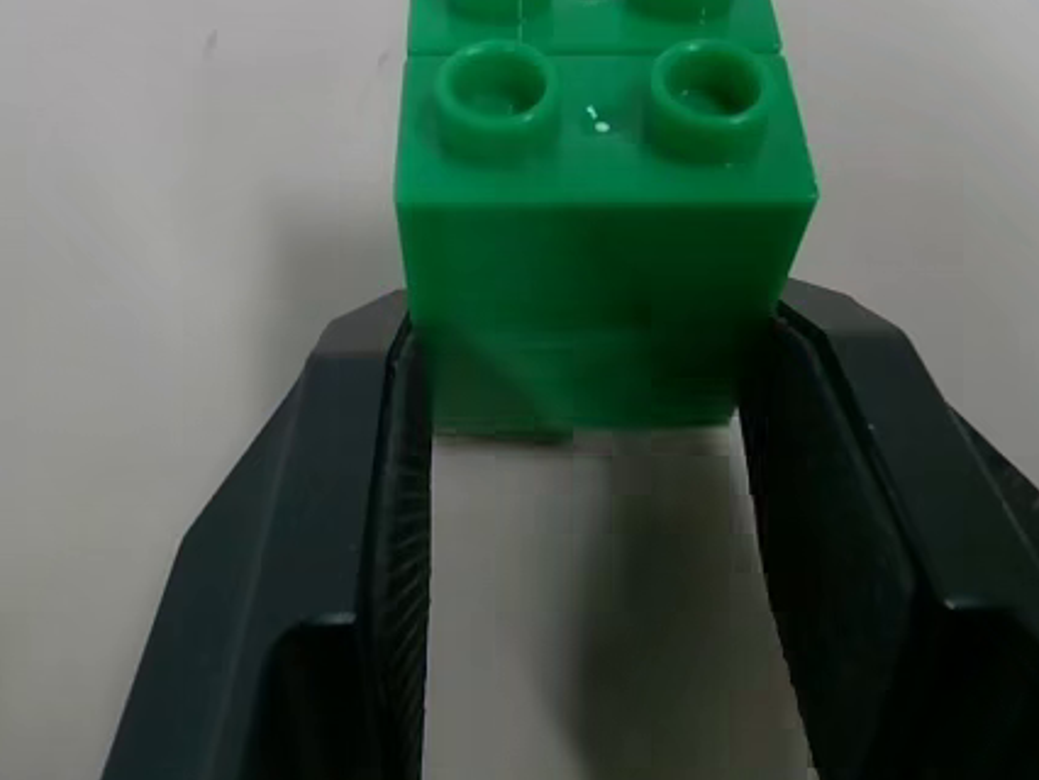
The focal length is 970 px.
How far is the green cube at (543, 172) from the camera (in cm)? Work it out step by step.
Actual size ≈ 3.3 cm
Edge pixels: (393, 178), (810, 164)
Apparent size = √((810 − 393)² + (178 − 164)²) = 417 px
Distance from the camera = focal length × actual size ÷ apparent size = 970 × 3.3 ÷ 417 = 7.7 cm
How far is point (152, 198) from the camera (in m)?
0.128
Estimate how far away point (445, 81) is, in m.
0.079
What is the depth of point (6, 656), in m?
0.088
